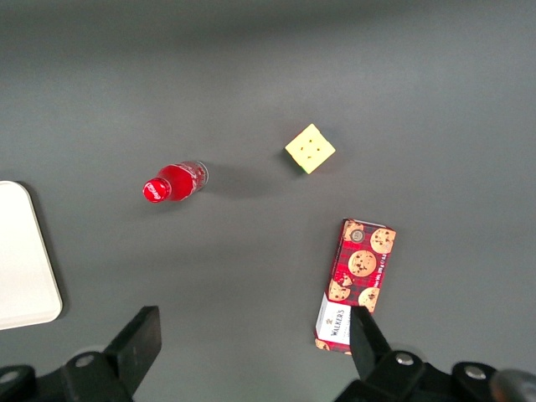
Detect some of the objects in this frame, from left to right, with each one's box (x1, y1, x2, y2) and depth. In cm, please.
1. white plastic tray: [0, 181, 62, 330]; 59.2 cm
2. red soda bottle: [143, 161, 209, 203]; 41.6 cm
3. yellow sponge: [286, 124, 335, 174]; 49.8 cm
4. red cookie box: [315, 219, 396, 354]; 54.3 cm

